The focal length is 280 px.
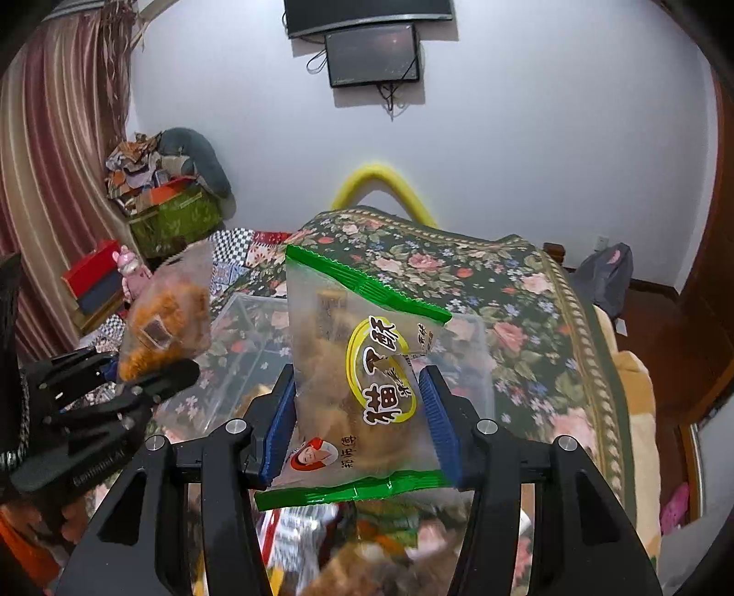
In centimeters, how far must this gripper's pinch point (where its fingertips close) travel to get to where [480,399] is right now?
11.0

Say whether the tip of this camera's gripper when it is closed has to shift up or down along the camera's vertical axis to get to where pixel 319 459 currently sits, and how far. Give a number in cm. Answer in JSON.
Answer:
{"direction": "down", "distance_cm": 1.9}

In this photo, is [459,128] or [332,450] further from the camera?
[459,128]

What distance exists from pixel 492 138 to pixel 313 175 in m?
0.895

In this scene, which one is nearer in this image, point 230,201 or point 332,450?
point 332,450

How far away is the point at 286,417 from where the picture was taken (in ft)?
0.283

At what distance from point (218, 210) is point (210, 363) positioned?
1568 millimetres

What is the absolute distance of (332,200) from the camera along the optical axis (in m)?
1.405

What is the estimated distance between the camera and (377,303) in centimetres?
11.2

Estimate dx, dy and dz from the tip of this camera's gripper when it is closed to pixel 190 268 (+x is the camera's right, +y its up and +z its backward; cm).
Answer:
(-9.8, 5.7, -1.3)

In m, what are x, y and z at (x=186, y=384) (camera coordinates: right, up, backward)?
(-0.103, -0.048, -0.143)

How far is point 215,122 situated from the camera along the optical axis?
1214 millimetres

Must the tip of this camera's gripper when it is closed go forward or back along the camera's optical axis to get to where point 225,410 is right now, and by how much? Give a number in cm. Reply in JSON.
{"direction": "forward", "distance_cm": 13.2}

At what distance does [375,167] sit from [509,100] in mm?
725

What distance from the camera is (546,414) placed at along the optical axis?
230 mm

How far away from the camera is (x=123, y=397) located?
0.102 meters

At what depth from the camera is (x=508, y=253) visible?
1.575 feet

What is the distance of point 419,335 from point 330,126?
135.6 centimetres

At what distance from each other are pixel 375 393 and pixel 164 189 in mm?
1595

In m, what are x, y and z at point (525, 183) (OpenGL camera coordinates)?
(0.787, 0.568, -1.079)

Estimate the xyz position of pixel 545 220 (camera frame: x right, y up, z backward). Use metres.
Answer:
(0.940, 0.422, -1.157)

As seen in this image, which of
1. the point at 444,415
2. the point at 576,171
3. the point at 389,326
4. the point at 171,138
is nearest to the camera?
the point at 444,415

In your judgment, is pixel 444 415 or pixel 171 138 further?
pixel 171 138

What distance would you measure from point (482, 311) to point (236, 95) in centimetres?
156.2

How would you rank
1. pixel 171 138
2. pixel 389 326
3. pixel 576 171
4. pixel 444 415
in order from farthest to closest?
1. pixel 171 138
2. pixel 576 171
3. pixel 389 326
4. pixel 444 415

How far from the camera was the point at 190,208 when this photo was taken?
1315 mm

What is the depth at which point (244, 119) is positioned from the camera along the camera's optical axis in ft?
3.902
